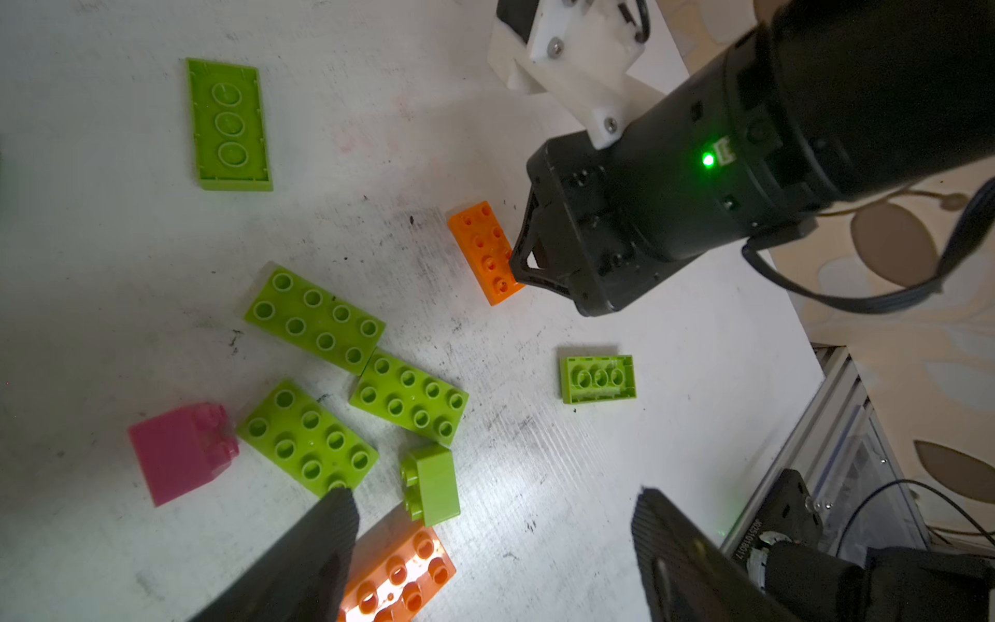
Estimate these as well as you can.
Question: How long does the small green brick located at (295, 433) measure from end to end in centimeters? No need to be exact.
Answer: 6 centimeters

